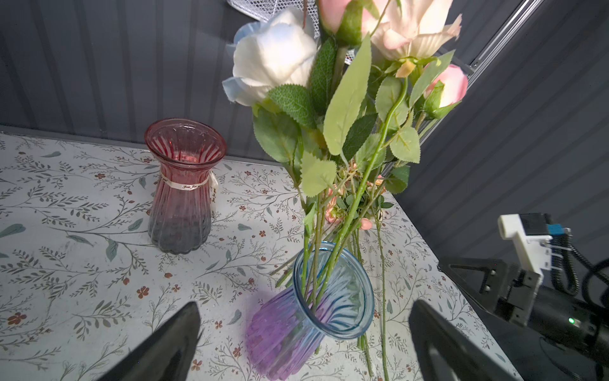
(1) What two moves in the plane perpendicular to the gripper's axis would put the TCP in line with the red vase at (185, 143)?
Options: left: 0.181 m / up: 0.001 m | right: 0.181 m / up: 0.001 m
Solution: left: 0.181 m / up: 0.001 m
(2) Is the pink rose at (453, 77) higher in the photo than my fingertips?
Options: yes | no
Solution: yes
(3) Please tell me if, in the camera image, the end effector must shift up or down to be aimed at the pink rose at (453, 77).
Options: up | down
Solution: up
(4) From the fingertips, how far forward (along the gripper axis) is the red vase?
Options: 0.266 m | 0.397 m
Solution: 0.266 m
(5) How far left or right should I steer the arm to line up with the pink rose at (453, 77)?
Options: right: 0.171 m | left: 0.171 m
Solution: right: 0.171 m
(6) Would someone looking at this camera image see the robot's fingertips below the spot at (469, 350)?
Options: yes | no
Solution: no
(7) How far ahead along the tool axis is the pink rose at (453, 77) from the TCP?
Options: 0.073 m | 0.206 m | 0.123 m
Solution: 0.206 m
